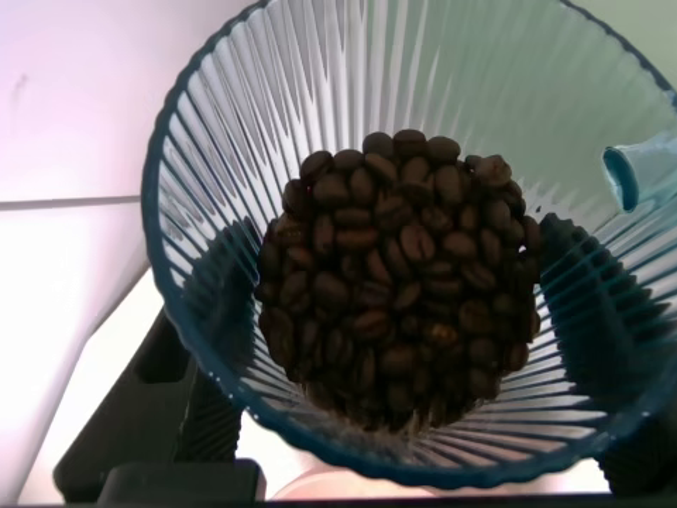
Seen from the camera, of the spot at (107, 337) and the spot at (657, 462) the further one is the spot at (107, 337).
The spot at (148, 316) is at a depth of 0.341 m.
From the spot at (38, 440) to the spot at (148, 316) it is 0.205 m.
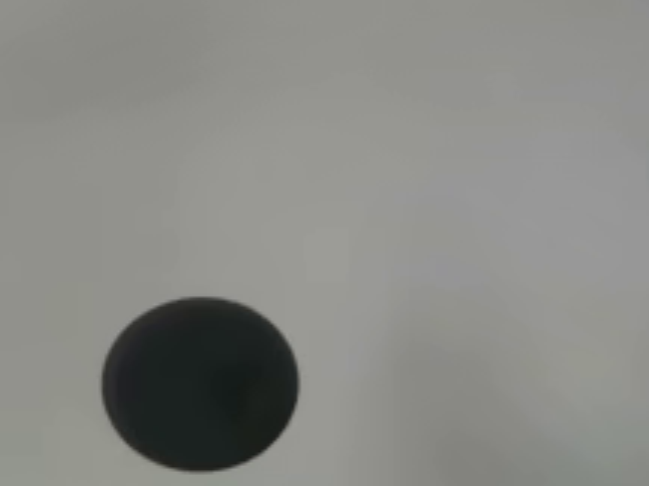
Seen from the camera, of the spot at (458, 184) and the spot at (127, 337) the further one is the spot at (458, 184).
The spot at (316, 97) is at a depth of 0.376 m.
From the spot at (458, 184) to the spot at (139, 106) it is 0.122 m.
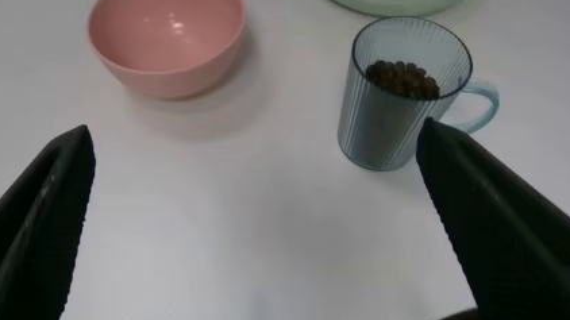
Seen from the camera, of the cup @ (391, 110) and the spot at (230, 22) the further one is the spot at (230, 22).
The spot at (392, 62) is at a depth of 0.365 m.
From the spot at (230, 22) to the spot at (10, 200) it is 0.373 m.
